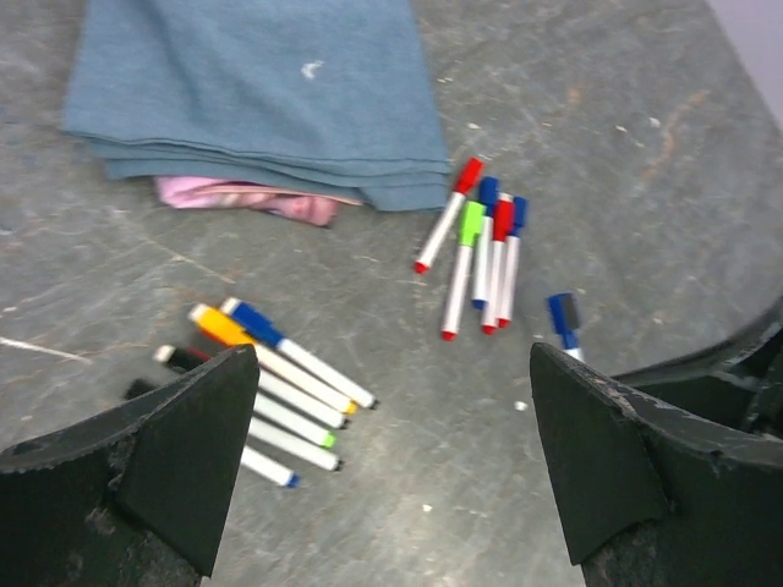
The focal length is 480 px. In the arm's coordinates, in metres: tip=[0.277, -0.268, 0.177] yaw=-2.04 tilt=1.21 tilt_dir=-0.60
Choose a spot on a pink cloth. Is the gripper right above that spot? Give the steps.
Pink cloth: at (178, 190)
Where the gripper would land: (312, 398)
Offset right in the image ~ -0.088 m
Offset up in the image ~ 0.116 m
Image right, in the arm's axes = (cos(yaw), sin(yaw)) = (cos(-2.04), sin(-2.04)) = (-0.452, -0.892)
Image up, in the arm's axes = (-sin(yaw), cos(yaw)) = (0.892, -0.452)
Move = offset right * image right + offset up * image up = -0.088 * (-0.452, -0.892) + 0.116 * (0.892, -0.452) = (0.143, 0.026) m
Target = tip + move = (0.277, -0.268) + (0.143, 0.026) = (0.420, -0.242) m
Length of the move = sqrt(0.143**2 + 0.026**2) = 0.145 m
Lined up (within 0.02 m)? 0.145 >= 0.02, so no
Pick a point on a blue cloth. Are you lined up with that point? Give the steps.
Blue cloth: at (300, 94)
Where the gripper would land: (312, 398)
Offset right in the image ~ -0.023 m
Offset up in the image ~ 0.183 m
Image right, in the arm's axes = (cos(yaw), sin(yaw)) = (cos(-2.04), sin(-2.04)) = (-0.452, -0.892)
Image up, in the arm's axes = (-sin(yaw), cos(yaw)) = (0.892, -0.452)
Move = offset right * image right + offset up * image up = -0.023 * (-0.452, -0.892) + 0.183 * (0.892, -0.452) = (0.174, -0.062) m
Target = tip + move = (0.277, -0.268) + (0.174, -0.062) = (0.451, -0.330) m
Length of the move = sqrt(0.174**2 + (-0.062)**2) = 0.185 m
Lined up (within 0.02 m)? 0.185 >= 0.02, so no
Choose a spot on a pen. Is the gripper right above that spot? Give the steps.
Pen: at (471, 170)
Where the gripper would land: (312, 398)
Offset right in the image ~ 0.111 m
Offset up in the image ~ 0.172 m
Image right, in the arm's axes = (cos(yaw), sin(yaw)) = (cos(-2.04), sin(-2.04)) = (-0.452, -0.892)
Image up, in the arm's axes = (-sin(yaw), cos(yaw)) = (0.892, -0.452)
Move = offset right * image right + offset up * image up = 0.111 * (-0.452, -0.892) + 0.172 * (0.892, -0.452) = (0.103, -0.177) m
Target = tip + move = (0.277, -0.268) + (0.103, -0.177) = (0.380, -0.445) m
Length of the move = sqrt(0.103**2 + (-0.177)**2) = 0.205 m
Lined up (within 0.02 m)? 0.205 >= 0.02, so no
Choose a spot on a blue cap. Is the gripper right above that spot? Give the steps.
Blue cap: at (491, 184)
Where the gripper would land: (312, 398)
Offset right in the image ~ 0.127 m
Offset up in the image ~ 0.163 m
Image right, in the arm's axes = (cos(yaw), sin(yaw)) = (cos(-2.04), sin(-2.04)) = (-0.452, -0.892)
Image up, in the arm's axes = (-sin(yaw), cos(yaw)) = (0.892, -0.452)
Move = offset right * image right + offset up * image up = 0.127 * (-0.452, -0.892) + 0.163 * (0.892, -0.452) = (0.088, -0.187) m
Target = tip + move = (0.277, -0.268) + (0.088, -0.187) = (0.365, -0.455) m
Length of the move = sqrt(0.088**2 + (-0.187)**2) = 0.207 m
Lined up (within 0.02 m)? 0.207 >= 0.02, so no
